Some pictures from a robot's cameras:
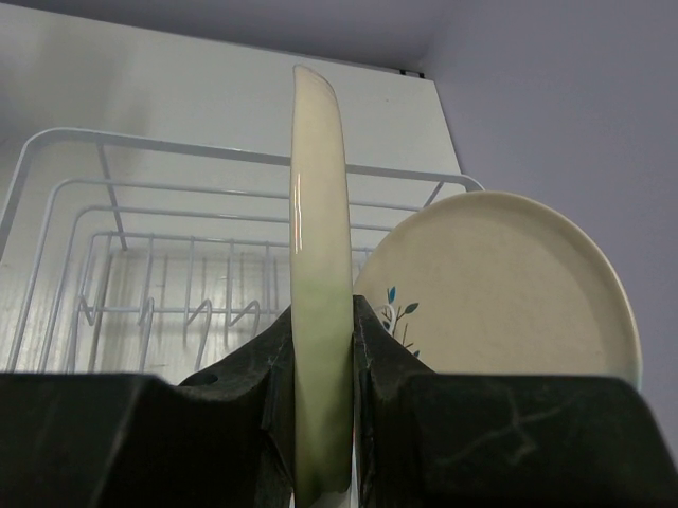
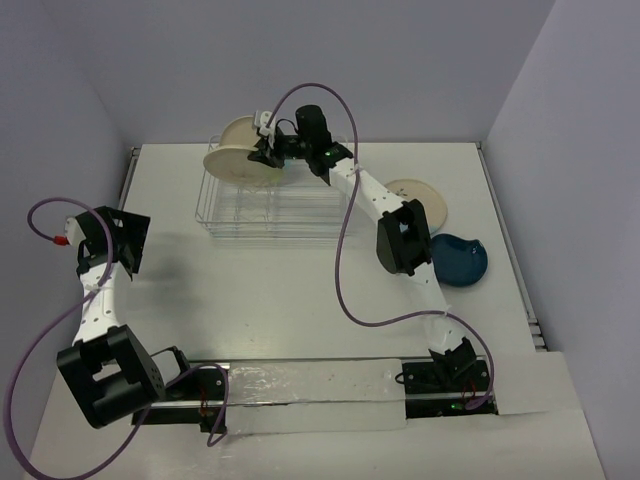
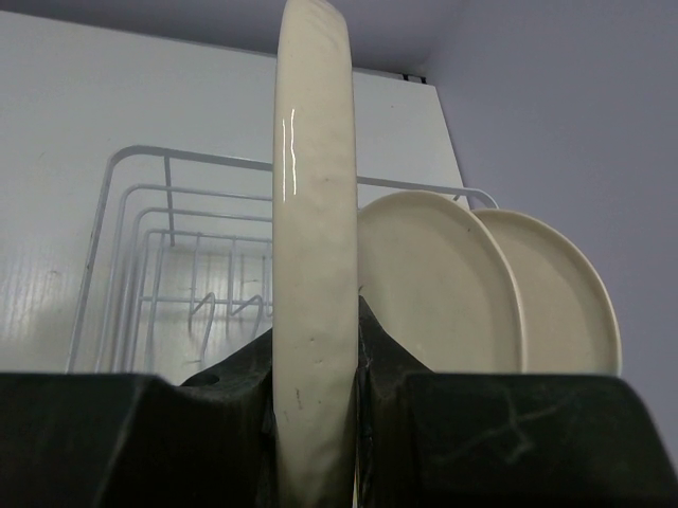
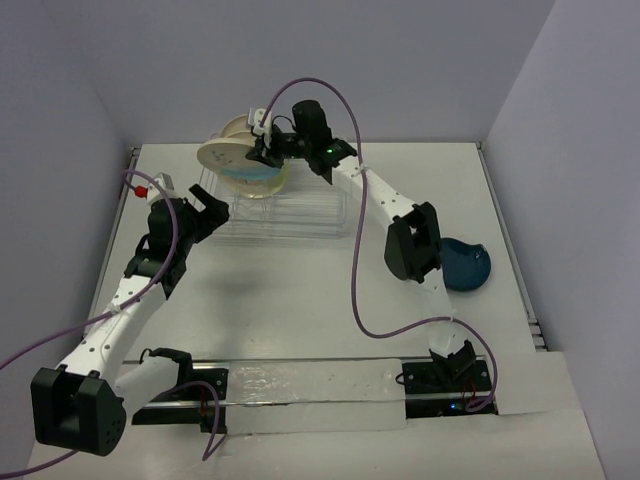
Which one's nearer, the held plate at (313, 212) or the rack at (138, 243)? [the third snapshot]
Going with the held plate.
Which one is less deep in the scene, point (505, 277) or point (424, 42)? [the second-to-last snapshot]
Point (505, 277), I think.
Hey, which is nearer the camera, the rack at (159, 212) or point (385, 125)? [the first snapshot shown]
Closer: the rack at (159, 212)
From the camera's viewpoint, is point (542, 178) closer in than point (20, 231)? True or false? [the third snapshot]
false
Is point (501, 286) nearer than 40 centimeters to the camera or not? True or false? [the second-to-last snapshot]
true
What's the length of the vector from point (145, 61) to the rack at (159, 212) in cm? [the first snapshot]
Around 20.3 centimeters, point to point.
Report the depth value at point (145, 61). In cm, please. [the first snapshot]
I'd say 43.0 centimeters.
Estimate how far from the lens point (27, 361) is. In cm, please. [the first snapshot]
27.9 centimeters, roughly.
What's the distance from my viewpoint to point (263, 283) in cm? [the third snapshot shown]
Around 38.3 centimeters.
